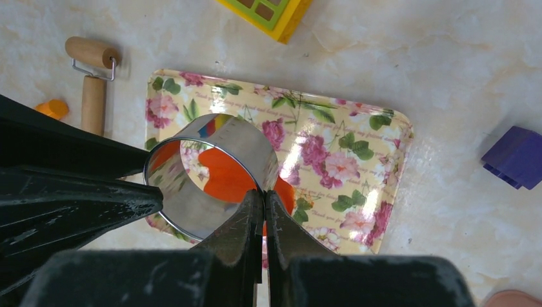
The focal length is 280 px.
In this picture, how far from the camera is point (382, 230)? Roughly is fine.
Point (382, 230) sits about 0.28 m away.
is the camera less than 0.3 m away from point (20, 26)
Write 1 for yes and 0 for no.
0
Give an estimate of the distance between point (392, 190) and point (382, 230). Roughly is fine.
Looks like 0.04 m.
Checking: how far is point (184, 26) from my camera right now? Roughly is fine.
Its depth is about 0.31 m.
